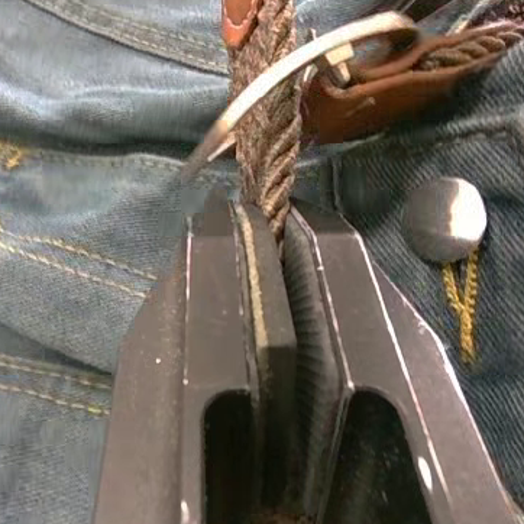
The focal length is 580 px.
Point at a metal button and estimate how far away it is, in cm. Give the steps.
Pixel: (446, 217)
Edge pixels: (444, 177), (444, 265)
Apparent span = 265 - 177 = 88 px
Actual span ≈ 1.5 cm
Depth = focal length * actual span / apparent span = 580 * 1.5 / 88 = 9.9 cm
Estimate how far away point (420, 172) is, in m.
0.098
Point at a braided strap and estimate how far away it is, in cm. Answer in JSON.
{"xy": [268, 112], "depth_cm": 8.6}
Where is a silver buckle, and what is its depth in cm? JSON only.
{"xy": [343, 39], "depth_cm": 8.8}
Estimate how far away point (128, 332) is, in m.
0.064
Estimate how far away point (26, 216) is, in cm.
16.1
